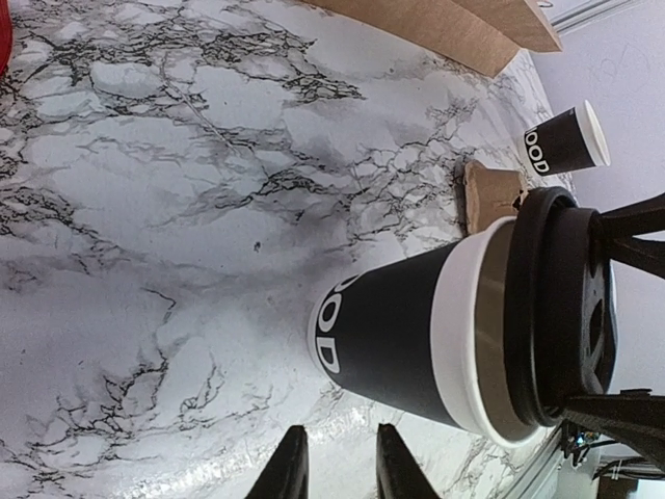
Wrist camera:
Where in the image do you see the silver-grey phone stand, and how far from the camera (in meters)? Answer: No silver-grey phone stand visible.
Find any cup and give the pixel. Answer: (395, 333)
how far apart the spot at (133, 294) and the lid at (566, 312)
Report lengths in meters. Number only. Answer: 0.162
